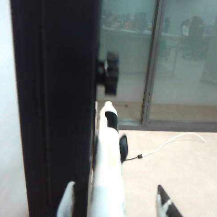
What's the distance from the claw tips to the tall black post at (56, 103) in cm? Roughly is fine. Just the number. Answer: 5
What's the distance from the claw tips to the black knob at (108, 77) in cm? Roughly is fine. Just the number. Answer: 5
